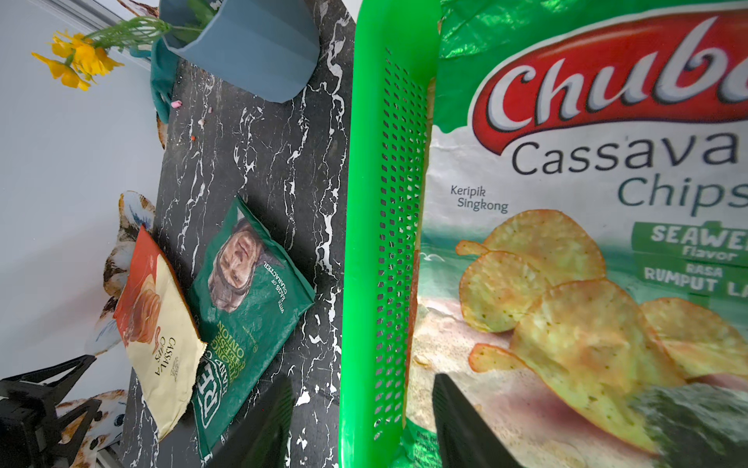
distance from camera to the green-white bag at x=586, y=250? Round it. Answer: The depth of the green-white bag at x=586, y=250 is 13 centimeters.
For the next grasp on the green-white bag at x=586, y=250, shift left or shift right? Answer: To bring the tool in line with the green-white bag at x=586, y=250, nudge it right.
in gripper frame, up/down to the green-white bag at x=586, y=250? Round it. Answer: In the eye-in-hand camera, the up/down gap between the gripper's aim and the green-white bag at x=586, y=250 is 3 centimeters up.
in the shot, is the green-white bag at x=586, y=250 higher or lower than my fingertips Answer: In the shot, the green-white bag at x=586, y=250 appears higher than the fingertips.
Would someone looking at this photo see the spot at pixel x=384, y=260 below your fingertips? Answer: No.
